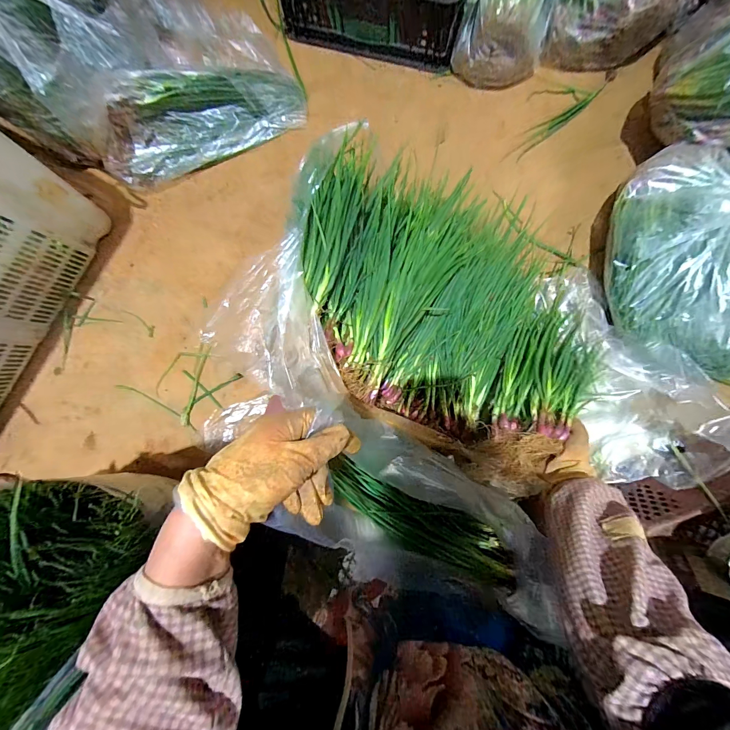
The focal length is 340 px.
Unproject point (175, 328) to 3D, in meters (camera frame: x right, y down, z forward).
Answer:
(-0.416, -0.080, 0.736)

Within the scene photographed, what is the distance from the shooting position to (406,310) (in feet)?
1.675

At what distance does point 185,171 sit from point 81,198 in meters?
0.203

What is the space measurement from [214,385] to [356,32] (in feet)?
2.641

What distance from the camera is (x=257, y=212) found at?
29.72 inches

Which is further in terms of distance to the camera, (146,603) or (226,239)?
(226,239)

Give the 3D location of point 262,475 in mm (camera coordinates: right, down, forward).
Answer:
(-68, 73, 222)

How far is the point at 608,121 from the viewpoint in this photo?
2.305 ft

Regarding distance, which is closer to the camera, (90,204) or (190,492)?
(190,492)

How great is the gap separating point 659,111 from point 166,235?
1000 millimetres

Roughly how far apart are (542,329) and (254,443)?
589mm

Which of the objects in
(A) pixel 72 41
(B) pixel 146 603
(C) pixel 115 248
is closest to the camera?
(B) pixel 146 603

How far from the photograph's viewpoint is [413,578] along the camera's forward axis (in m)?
0.443

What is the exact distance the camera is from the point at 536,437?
1.549ft

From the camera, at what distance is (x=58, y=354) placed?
720 millimetres

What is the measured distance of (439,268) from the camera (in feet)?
1.741

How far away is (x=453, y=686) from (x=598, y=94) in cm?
103.2

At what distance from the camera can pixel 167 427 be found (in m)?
0.703

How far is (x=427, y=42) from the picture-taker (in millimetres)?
686

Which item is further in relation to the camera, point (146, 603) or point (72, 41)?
point (72, 41)

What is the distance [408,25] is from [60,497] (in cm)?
96.0

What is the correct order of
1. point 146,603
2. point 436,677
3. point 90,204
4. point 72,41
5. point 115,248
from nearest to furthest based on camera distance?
point 146,603, point 436,677, point 72,41, point 90,204, point 115,248

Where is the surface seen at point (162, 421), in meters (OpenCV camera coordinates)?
(-0.427, 0.119, 0.706)
